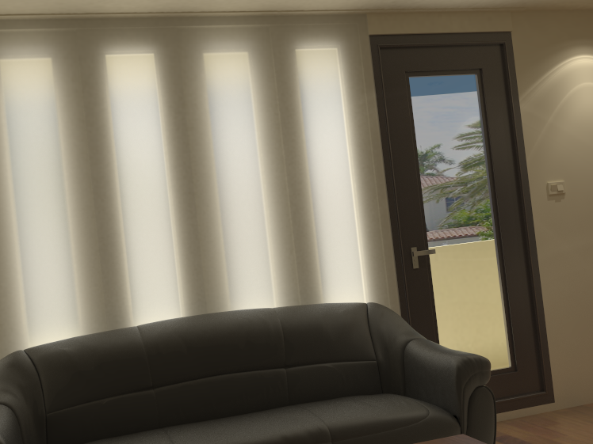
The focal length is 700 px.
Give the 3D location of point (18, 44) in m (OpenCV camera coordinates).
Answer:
(-1.47, -0.94, 3.68)

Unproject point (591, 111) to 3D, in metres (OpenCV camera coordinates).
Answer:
(1.97, -0.74, 4.81)

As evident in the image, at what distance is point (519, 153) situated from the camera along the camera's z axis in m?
4.62

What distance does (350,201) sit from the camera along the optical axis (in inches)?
166

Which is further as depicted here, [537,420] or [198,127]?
[537,420]

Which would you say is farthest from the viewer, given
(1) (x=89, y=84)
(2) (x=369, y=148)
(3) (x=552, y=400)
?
(3) (x=552, y=400)

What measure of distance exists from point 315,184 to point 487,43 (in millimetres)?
1524

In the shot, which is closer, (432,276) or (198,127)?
(198,127)

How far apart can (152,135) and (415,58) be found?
5.68 ft

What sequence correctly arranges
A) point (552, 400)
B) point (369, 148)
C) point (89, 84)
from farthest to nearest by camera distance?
point (552, 400) > point (369, 148) > point (89, 84)

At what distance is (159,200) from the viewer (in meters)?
3.85

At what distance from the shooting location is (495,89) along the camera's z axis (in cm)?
462

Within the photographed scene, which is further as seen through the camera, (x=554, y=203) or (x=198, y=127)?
(x=554, y=203)

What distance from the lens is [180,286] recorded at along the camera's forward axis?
3859 millimetres

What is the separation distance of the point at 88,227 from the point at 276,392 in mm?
1328

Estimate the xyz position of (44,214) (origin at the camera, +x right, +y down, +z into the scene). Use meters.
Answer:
(-1.33, -0.04, 3.66)

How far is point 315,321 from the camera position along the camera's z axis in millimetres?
3694

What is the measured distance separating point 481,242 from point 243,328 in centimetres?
179

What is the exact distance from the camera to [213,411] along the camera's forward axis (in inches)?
135

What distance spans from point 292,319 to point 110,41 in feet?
5.94

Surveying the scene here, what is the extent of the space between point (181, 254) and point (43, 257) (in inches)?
28.9

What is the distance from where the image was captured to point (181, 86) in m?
3.94

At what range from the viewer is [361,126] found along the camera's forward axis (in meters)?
4.26
